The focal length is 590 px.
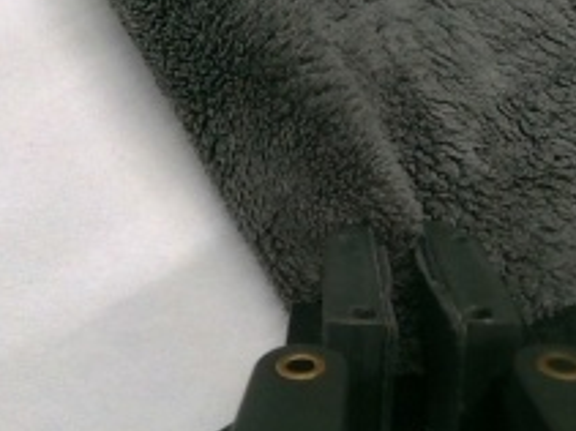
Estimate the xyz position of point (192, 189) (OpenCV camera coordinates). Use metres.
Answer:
(-0.020, -0.005, 0.126)

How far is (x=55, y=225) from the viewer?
4.69 inches

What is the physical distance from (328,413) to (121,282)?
6.7 centimetres

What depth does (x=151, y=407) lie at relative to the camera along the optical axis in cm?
10.8

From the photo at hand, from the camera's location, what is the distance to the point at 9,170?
122mm

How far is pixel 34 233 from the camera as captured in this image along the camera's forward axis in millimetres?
118

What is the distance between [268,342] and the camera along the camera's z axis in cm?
11.5

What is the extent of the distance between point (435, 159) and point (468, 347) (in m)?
0.042

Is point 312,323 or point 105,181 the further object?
point 105,181

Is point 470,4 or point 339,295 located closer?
point 339,295

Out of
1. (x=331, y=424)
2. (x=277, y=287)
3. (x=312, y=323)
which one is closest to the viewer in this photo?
(x=331, y=424)

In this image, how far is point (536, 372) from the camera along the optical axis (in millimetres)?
65

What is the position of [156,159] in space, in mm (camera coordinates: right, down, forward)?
(-27, -12, 128)

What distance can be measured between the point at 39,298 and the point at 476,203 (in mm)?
82

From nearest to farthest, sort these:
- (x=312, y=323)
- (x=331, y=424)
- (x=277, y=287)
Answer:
(x=331, y=424) < (x=312, y=323) < (x=277, y=287)

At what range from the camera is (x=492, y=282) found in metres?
0.079

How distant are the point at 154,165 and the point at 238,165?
31mm

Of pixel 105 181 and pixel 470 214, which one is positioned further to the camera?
pixel 105 181

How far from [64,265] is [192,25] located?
51 mm

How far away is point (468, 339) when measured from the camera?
7.1 cm

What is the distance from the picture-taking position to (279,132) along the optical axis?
4.04 inches

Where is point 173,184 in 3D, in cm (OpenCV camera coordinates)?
(-2.4, -0.6, 12.6)
